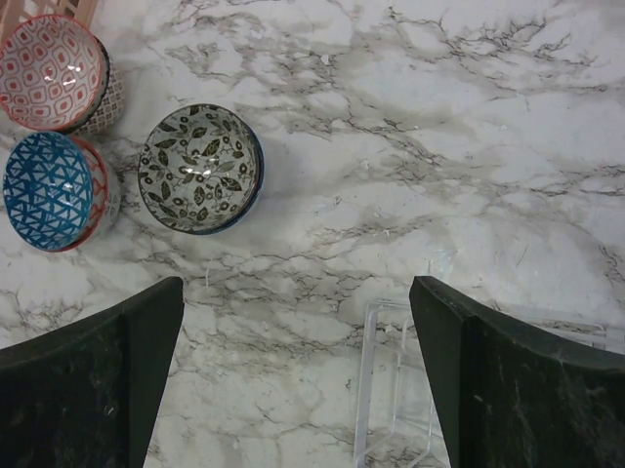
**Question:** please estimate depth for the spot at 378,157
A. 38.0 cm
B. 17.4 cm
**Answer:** A

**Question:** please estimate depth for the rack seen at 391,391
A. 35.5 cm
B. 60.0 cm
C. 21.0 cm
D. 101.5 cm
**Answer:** A

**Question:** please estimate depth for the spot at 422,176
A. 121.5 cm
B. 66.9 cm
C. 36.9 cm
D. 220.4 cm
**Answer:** C

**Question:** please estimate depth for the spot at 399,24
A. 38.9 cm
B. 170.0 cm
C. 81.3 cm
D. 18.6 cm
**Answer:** A

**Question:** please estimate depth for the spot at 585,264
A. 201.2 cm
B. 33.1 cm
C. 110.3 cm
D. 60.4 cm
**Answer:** B

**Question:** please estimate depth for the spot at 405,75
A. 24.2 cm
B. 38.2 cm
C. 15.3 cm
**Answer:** B

